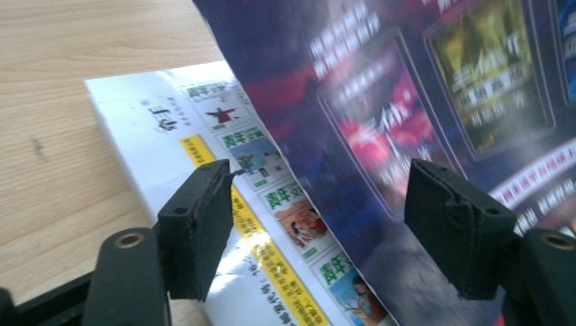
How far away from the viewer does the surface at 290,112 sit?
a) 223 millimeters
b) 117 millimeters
b)
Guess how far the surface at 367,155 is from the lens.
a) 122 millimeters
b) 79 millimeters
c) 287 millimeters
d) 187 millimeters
a)
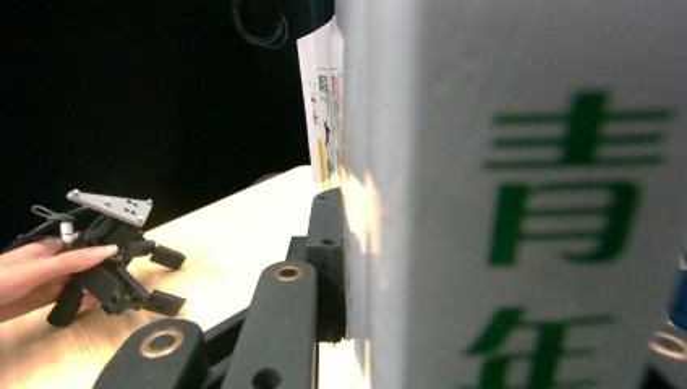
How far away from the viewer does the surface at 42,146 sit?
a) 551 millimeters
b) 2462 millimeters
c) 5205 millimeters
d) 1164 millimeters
d)
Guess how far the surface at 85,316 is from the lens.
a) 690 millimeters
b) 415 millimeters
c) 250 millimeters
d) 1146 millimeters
b)
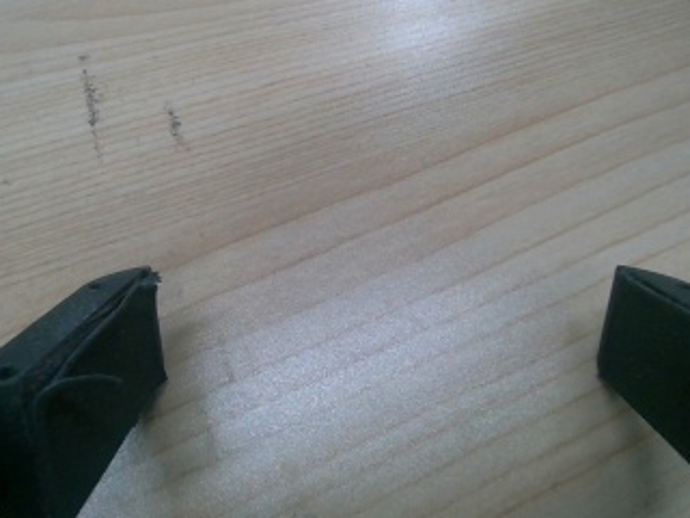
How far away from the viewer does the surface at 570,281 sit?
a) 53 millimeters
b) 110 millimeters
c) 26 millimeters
b)
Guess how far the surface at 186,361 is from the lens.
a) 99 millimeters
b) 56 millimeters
a)
